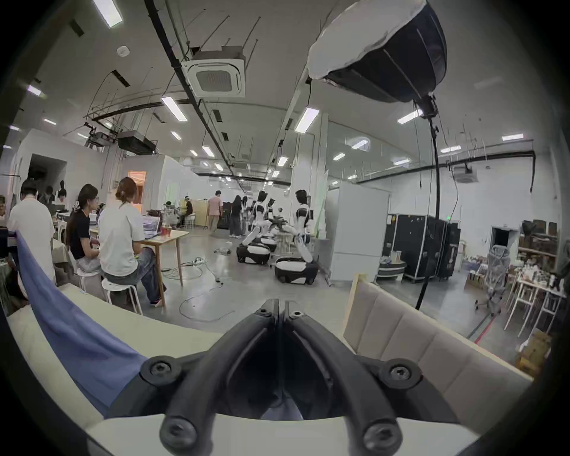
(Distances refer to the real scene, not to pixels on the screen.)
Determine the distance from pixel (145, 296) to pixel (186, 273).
0.95 metres
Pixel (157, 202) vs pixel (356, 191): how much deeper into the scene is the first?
2.57 metres
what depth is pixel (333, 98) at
4.10 metres
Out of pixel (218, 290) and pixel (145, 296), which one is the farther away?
Pixel (218, 290)
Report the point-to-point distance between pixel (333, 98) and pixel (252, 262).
5.25 metres
